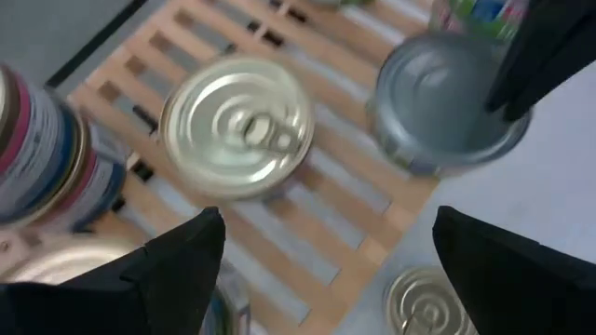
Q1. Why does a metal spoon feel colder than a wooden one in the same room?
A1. Metal conducts heat away from your hand faster than wood does.

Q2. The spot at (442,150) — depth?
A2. I'd estimate 15.4 centimeters.

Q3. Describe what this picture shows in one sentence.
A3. Several cans are seen from above on and around a slatted wooden surface, with dark gripper parts at the edges of the view.

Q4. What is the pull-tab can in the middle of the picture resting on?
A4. A slatted wooden surface

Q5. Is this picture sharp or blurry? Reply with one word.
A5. Blurry

